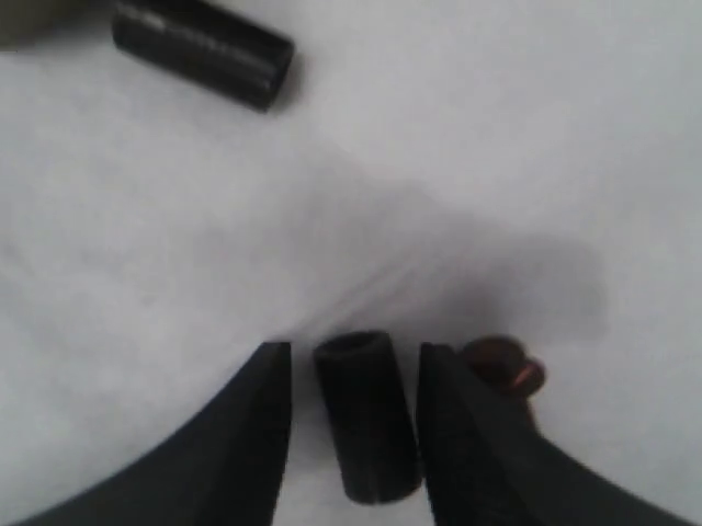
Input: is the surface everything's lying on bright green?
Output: no, it's whitish grey
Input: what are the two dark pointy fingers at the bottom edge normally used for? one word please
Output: gripping
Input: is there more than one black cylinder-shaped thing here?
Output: yes, there's one near the top left and another near the bottom.
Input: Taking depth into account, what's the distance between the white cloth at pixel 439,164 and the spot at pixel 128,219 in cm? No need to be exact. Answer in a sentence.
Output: A straight line from the white cloth at pixel 439,164 to the spot at pixel 128,219 would be 7 cm long.
